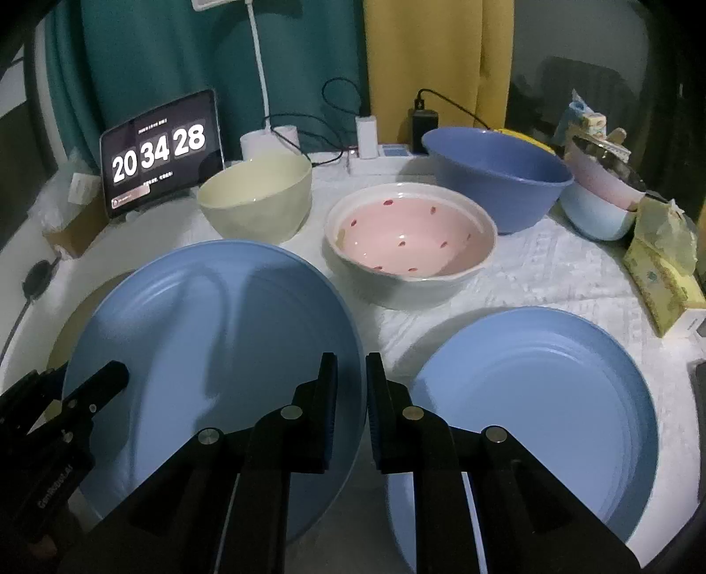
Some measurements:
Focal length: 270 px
the spot at pixel x=535, y=392 z-depth: 0.129 meters
the blue plate at x=212, y=353 depth from viewpoint: 0.151 meters
the spot at pixel x=242, y=85/the spot at pixel x=360, y=248 farther from lens: The spot at pixel x=242, y=85
